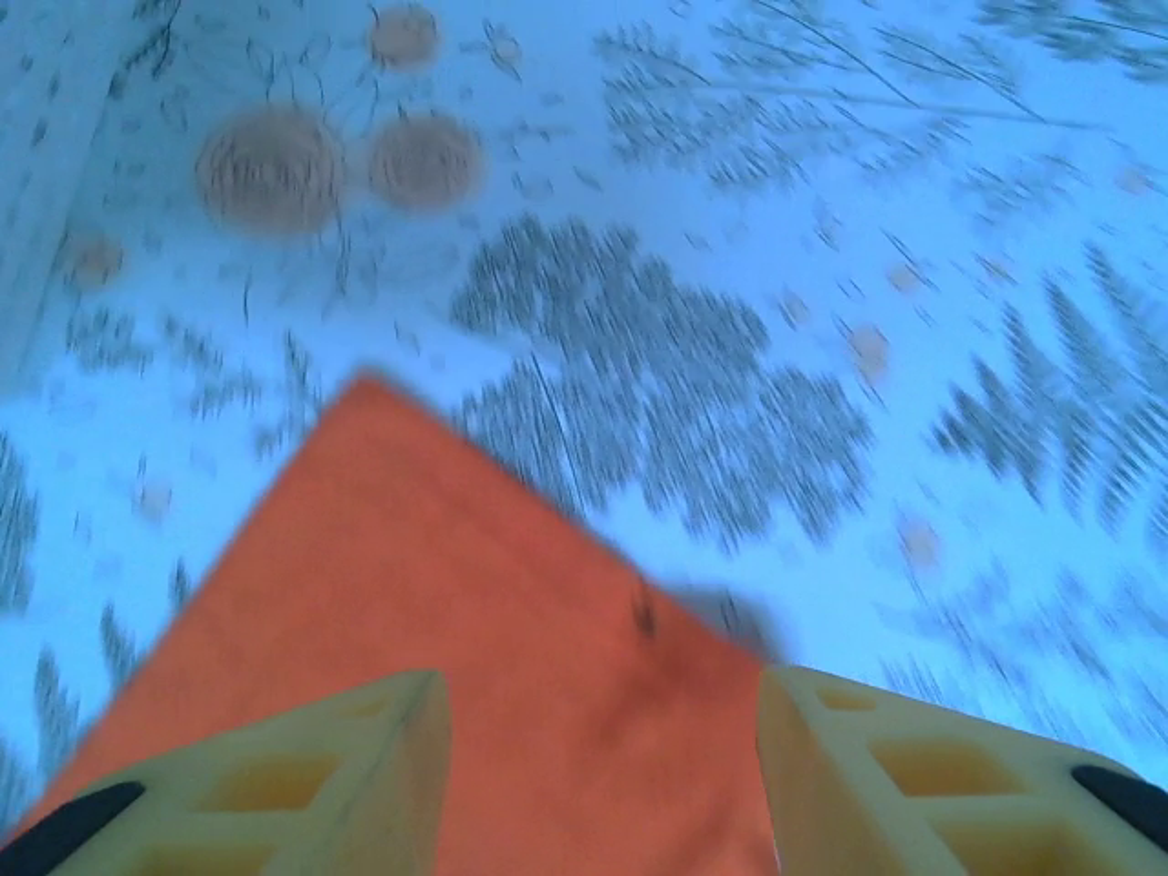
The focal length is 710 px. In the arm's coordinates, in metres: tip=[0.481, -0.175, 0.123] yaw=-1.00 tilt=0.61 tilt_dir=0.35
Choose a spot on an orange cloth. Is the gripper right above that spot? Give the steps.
Orange cloth: pixel (458, 604)
Going straight down, the gripper lands at: (545, 617)
Offset right in the image ≈ -0.023 m
Offset up in the image ≈ 0.004 m
Image right, in the arm's axes = (cos(yaw), sin(yaw)) = (cos(-1.00), sin(-1.00)) = (0.540, -0.841)
Image up, in the arm's axes = (-sin(yaw), cos(yaw)) = (0.841, 0.540)
Move = offset right · image right + offset up · image up = -0.023 · (0.540, -0.841) + 0.004 · (0.841, 0.540) = (-0.009, 0.022) m
Goal = tip + move = (0.481, -0.175) + (-0.009, 0.022) = (0.472, -0.153) m
Distance to move = √((-0.009)² + 0.022²) = 0.024 m
Lined up (within 0.02 m)? 0.024 ≥ 0.02, so no
